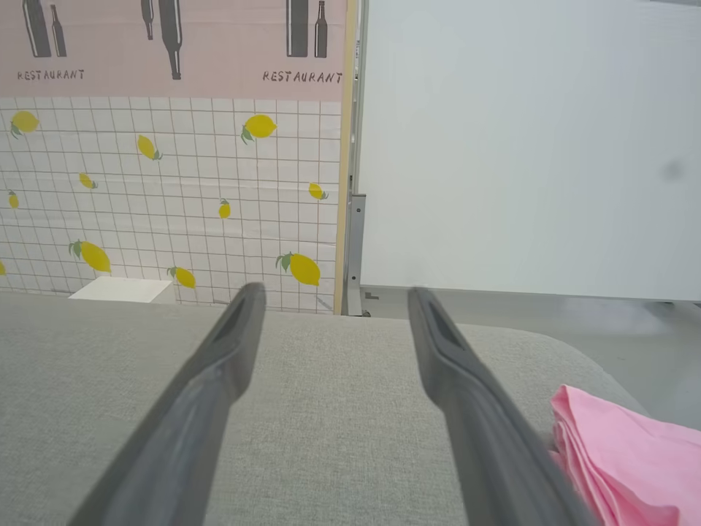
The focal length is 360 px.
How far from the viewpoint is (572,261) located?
41.96 inches

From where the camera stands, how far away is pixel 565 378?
0.381m

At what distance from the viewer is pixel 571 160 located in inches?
37.43

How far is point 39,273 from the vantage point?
97.2cm

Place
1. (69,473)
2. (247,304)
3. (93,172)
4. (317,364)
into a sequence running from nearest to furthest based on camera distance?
(247,304)
(69,473)
(317,364)
(93,172)

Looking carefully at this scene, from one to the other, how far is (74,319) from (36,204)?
739 mm

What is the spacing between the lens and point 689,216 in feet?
3.291

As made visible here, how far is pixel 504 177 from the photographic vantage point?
0.972 m

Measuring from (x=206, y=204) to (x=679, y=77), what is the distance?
116.6 cm

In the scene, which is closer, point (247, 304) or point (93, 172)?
point (247, 304)

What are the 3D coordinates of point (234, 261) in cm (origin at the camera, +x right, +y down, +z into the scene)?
(-30.4, -0.5, 93.6)

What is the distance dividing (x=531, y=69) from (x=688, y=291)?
2.641 feet

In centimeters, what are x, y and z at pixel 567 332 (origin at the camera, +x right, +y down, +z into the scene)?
(64.1, 20.4, 111.3)

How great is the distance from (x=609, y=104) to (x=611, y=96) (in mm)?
18

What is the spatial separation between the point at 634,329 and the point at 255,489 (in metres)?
1.272

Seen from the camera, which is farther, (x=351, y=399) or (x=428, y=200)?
(x=428, y=200)

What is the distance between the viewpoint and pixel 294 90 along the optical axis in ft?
2.539

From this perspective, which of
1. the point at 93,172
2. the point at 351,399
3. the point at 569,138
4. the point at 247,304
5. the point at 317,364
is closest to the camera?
the point at 247,304

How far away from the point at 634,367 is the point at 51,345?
1190mm

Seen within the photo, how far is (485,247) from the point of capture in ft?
3.460

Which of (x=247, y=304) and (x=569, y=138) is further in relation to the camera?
(x=569, y=138)

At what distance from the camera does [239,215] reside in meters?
0.886

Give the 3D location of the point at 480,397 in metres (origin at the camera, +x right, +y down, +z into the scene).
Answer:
(0.026, 0.027, 0.074)
